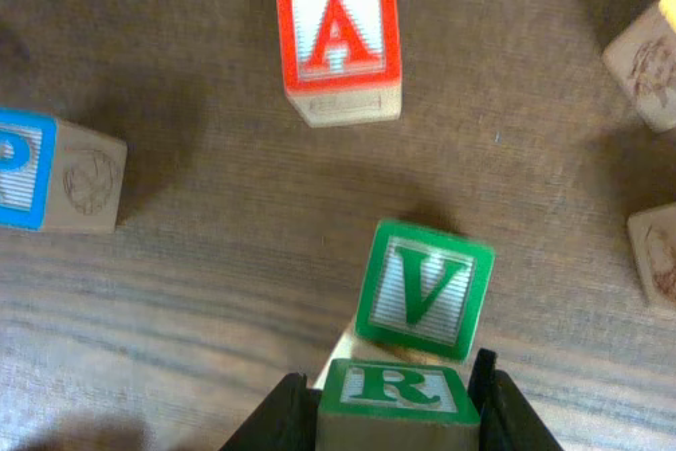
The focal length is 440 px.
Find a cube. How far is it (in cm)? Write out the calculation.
Position in the image: (397, 420)
Endpoints: (317, 421), (479, 421)
Apparent size = 479 - 317 = 162 px
True size: about 2.9 cm
Depth = focal length * true size / apparent size = 440 * 2.9 / 162 = 7.9 cm
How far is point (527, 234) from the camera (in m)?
0.137
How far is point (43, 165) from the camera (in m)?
0.116
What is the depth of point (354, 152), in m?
0.140
